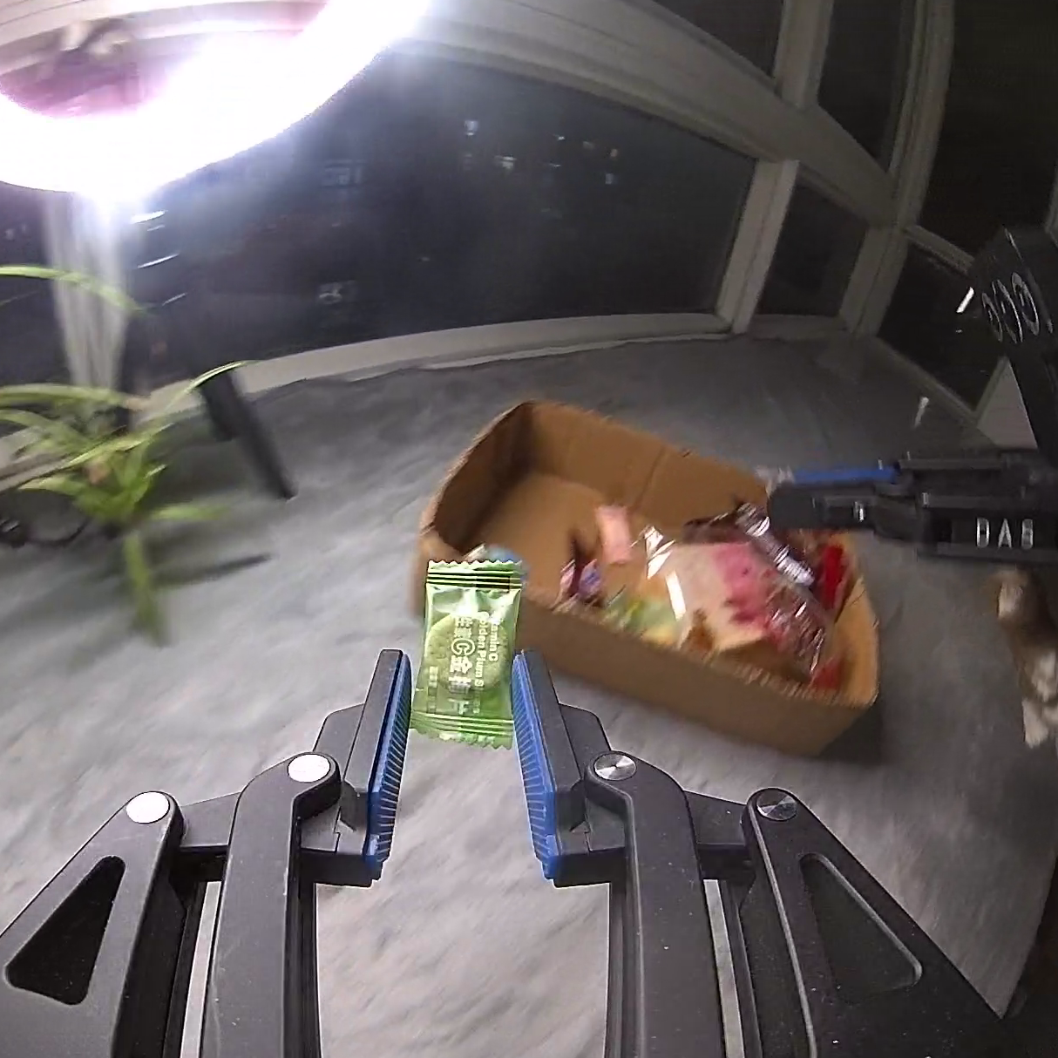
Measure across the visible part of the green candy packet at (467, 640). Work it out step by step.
Physical size ≈ 4.7 cm
Edges: (460, 743), (473, 558)
Size in the image = √((473 − 460)² + (743 − 558)²) = 185 px
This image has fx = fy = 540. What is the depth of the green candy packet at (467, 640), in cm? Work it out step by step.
Depth = focal length × physical size ÷ size in the image = 540 × 4.7 ÷ 185 = 13.7 cm
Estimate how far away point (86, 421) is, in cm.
22.8
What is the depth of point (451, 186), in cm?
43.7
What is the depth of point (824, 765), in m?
0.239
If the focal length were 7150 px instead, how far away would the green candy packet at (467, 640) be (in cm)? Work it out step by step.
Depth = focal length × physical size ÷ size in the image = 7150 × 4.7 ÷ 185 = 181.6 cm
